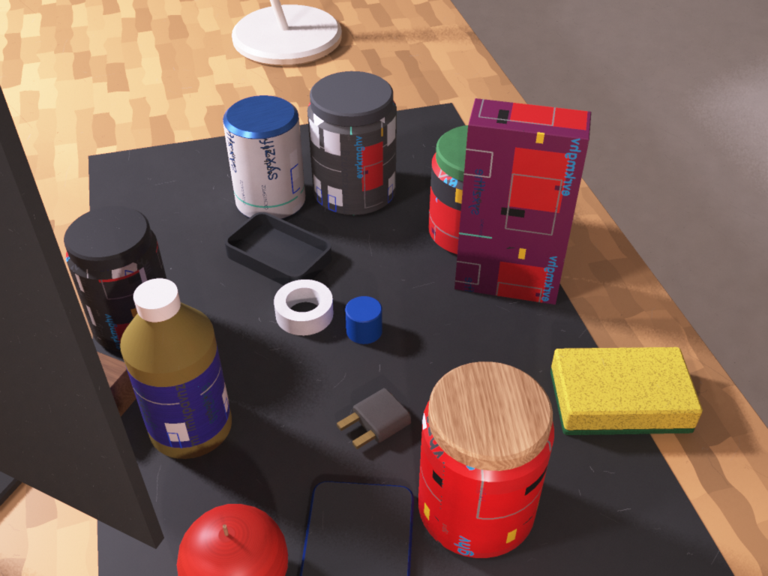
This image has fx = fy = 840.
Input: Along the viewing direction, how far away is the cylinder at (364, 319), in m?
Output: 0.731 m
Input: How far does the tray at (278, 249) lie from the point of view of this shot, in m?
Output: 0.837 m
Input: The jar at (352, 142) or the surface at (230, 417): which one is farther away from the camera?
Output: The jar at (352, 142)
Input: Please tell me the depth of the surface at (277, 219) as seen from the camera. I need it in m.
Output: 0.848 m
Input: The surface at (282, 269) is how far from the camera, in m?
Output: 0.816 m
Input: In this image, which is closer: the surface at (615, 454) or the surface at (442, 178)?
Output: The surface at (615, 454)
Input: What is the depth value of the surface at (559, 151), in m?
Output: 0.670 m
Input: Not the pixel distance, the real one: how far is the jar at (352, 142) from the tray at (278, 249), in m?
Output: 0.130 m
